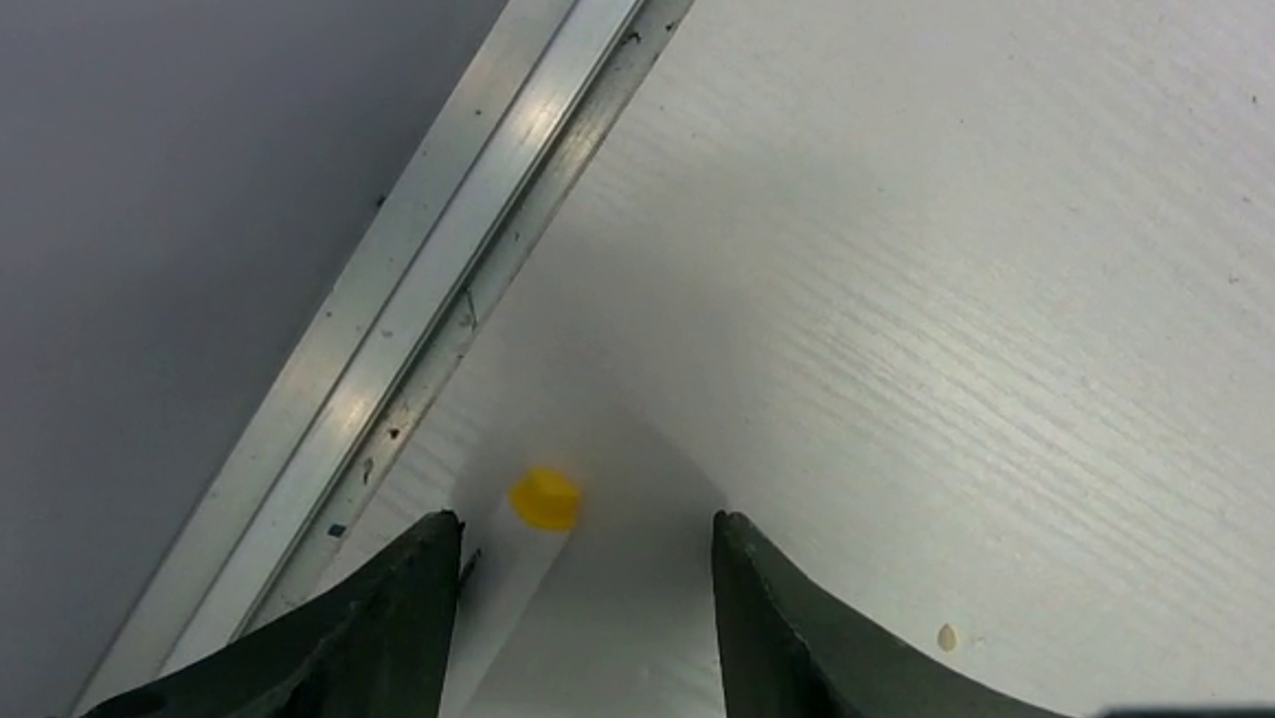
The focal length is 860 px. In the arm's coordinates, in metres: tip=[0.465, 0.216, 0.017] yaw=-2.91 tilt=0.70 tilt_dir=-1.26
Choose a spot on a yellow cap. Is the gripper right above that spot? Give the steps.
Yellow cap: pixel (540, 497)
Where the gripper would land: (599, 527)
Error right in the picture ≈ -0.010 m
Error up in the picture ≈ 0.005 m
Picture right, in the arm's axes = (cos(yaw), sin(yaw)) = (cos(-2.91), sin(-2.91)) = (-0.973, -0.230)
Picture up, in the arm's axes = (-sin(yaw), cos(yaw)) = (0.230, -0.973)
Move = error right * picture right + error up * picture up = -0.010 * (-0.973, -0.230) + 0.005 * (0.230, -0.973) = (0.011, -0.003) m
New position = tip + move = (0.465, 0.216) + (0.011, -0.003) = (0.476, 0.213) m
Distance to move = sqrt(0.011^2 + (-0.003)^2) = 0.011 m
Lined up (within 0.02 m)? 0.011 < 0.02, so yes
